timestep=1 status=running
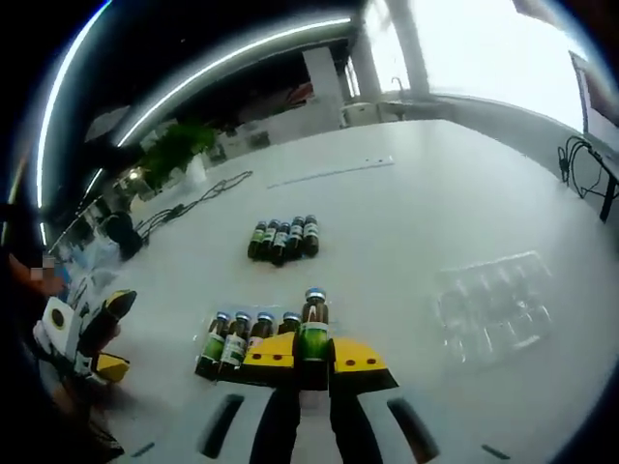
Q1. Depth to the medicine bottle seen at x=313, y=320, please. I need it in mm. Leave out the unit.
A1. 114

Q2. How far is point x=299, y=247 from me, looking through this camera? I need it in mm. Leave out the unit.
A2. 238

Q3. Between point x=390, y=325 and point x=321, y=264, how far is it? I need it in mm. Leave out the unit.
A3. 102

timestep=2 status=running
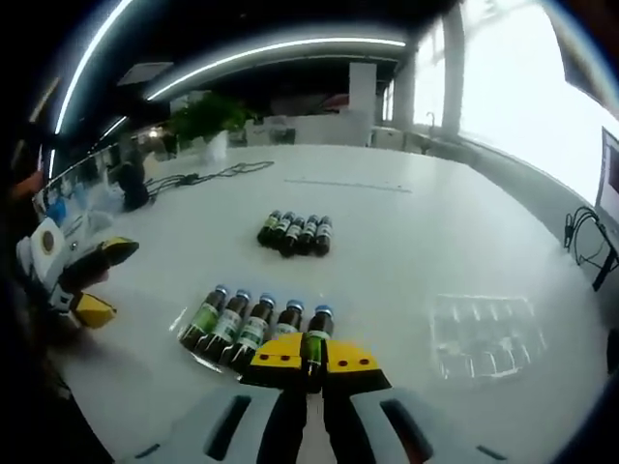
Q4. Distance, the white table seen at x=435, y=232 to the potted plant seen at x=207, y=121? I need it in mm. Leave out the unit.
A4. 835

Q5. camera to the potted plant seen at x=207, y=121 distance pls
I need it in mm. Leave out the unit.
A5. 617

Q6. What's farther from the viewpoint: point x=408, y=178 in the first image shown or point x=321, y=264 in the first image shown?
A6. point x=408, y=178 in the first image shown

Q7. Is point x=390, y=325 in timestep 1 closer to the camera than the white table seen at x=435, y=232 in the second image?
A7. yes

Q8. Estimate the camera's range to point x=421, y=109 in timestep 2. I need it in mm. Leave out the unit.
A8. 2526

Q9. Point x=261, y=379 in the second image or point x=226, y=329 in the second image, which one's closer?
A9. point x=261, y=379 in the second image

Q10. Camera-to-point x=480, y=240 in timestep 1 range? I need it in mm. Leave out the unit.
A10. 183

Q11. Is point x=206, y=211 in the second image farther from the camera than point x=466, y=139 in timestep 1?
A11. no

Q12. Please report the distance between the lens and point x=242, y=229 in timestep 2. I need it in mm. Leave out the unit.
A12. 294

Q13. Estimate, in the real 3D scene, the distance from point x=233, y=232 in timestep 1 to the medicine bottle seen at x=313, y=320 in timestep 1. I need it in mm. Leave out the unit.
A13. 268

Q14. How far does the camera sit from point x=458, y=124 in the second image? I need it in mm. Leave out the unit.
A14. 1410

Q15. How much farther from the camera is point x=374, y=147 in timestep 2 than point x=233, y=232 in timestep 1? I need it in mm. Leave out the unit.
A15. 2285

